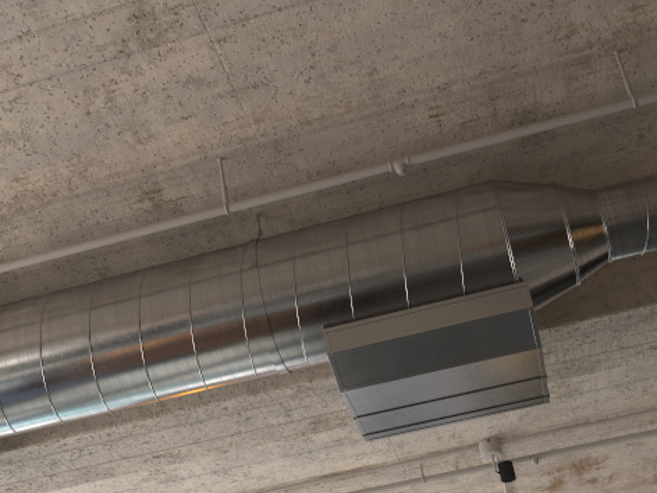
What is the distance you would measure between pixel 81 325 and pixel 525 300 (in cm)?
146

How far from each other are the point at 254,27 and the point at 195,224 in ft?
3.40

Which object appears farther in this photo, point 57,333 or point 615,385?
point 615,385

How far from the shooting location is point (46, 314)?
13.7 feet

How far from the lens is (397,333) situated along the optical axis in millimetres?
3966

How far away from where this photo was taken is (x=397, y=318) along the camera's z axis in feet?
13.1

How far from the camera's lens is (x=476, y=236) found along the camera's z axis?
398cm

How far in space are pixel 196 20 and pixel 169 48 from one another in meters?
0.14

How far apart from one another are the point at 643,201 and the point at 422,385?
908 millimetres

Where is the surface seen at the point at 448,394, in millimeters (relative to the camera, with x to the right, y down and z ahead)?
(406, 504, 4228)

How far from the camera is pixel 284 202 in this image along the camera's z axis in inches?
174

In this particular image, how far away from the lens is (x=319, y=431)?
5.04 m

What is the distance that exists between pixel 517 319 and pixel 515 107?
0.72 m

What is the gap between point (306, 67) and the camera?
3.81m

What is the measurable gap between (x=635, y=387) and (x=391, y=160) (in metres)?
2.59

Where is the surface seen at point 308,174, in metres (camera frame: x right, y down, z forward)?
(-0.07, -0.25, 4.30)

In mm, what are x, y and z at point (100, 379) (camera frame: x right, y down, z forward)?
(-770, 449, 4120)

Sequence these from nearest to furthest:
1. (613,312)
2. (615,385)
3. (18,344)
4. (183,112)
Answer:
(183,112), (18,344), (613,312), (615,385)

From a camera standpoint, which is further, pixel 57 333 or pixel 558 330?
pixel 558 330

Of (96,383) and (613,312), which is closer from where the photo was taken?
(96,383)

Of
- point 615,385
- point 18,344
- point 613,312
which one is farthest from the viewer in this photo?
point 615,385

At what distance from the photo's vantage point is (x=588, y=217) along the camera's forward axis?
13.2ft

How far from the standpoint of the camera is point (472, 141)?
12.9 feet
